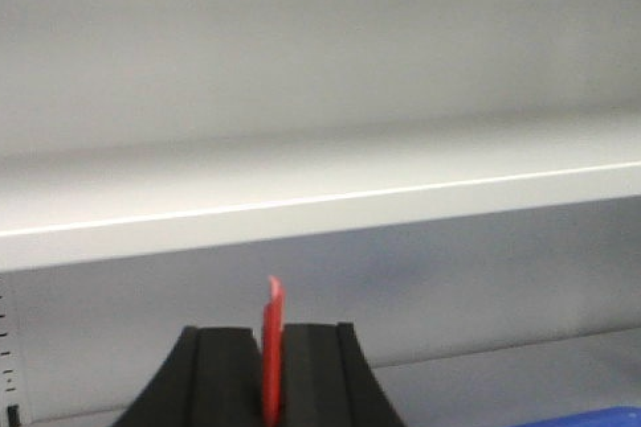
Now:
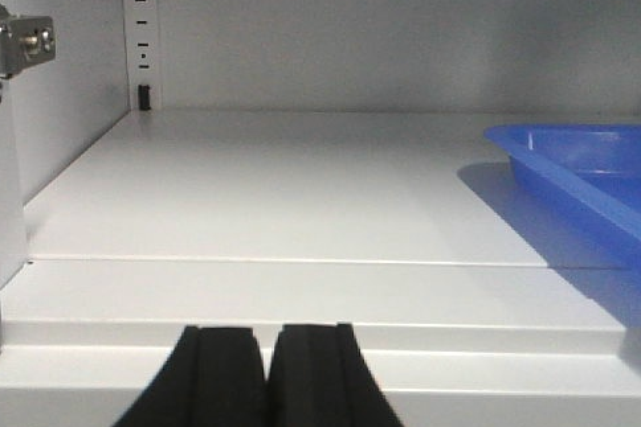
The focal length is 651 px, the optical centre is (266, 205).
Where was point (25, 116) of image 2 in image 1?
out of view
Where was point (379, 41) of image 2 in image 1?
hidden
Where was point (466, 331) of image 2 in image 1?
out of view
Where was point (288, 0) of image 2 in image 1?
[136, 314]
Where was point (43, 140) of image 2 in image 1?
out of view
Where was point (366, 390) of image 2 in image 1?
on the gripper
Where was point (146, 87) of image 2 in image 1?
[15, 407]
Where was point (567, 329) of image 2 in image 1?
out of view
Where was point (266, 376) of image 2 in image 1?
on the gripper
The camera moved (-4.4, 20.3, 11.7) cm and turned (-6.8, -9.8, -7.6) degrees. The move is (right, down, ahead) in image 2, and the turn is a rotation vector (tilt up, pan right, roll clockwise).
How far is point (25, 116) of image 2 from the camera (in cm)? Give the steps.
Same point in image 1: out of view, so can't triangulate
Depth ≈ 34.3 cm
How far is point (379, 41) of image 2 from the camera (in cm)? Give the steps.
Same point in image 1: hidden, so can't triangulate
Depth ≈ 59.2 cm
